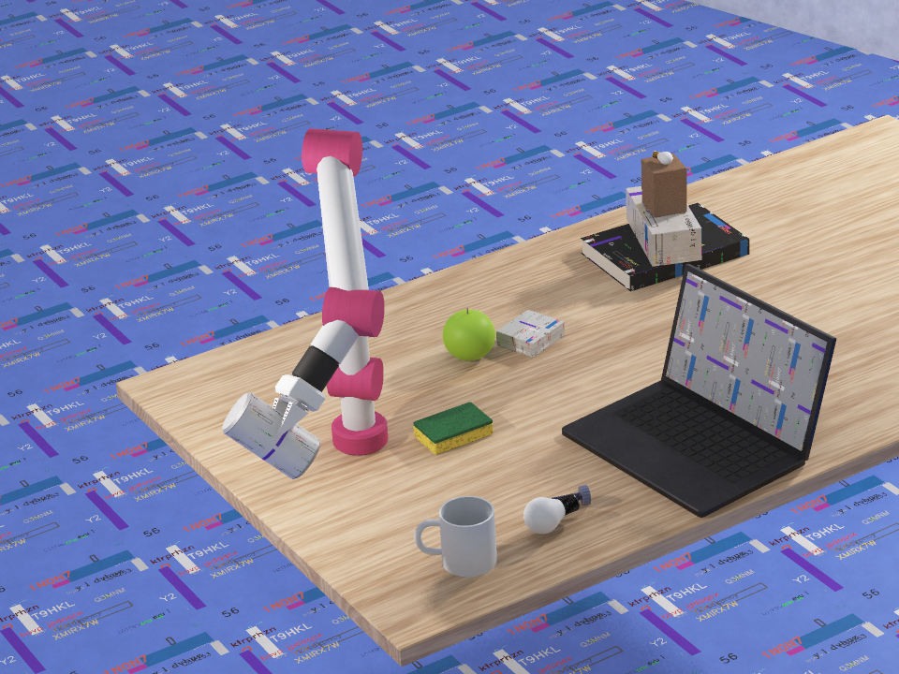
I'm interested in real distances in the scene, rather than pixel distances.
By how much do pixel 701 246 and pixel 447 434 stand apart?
697mm

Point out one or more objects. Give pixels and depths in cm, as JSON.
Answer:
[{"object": "can", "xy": [264, 440], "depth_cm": 346.9}]

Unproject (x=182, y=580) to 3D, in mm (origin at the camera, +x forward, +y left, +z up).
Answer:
(5196, 538, -491)

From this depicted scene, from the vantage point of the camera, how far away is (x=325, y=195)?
3595mm

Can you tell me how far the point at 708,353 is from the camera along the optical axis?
3.910 metres

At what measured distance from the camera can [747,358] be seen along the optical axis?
3.848 metres

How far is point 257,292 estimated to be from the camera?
6227mm

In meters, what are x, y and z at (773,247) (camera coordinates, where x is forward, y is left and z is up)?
(4.372, -0.549, 0.151)

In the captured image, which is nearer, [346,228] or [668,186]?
[346,228]

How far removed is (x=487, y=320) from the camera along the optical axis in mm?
4074

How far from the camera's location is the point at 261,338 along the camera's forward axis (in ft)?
13.770

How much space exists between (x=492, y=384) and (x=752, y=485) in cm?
50.1

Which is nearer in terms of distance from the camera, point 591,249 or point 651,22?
point 591,249

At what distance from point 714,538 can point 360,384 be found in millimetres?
1595

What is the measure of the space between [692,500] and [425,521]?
40.0 centimetres

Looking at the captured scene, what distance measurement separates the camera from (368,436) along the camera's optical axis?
3.858 meters

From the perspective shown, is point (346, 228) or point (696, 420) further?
point (696, 420)

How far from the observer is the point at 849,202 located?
177.16 inches
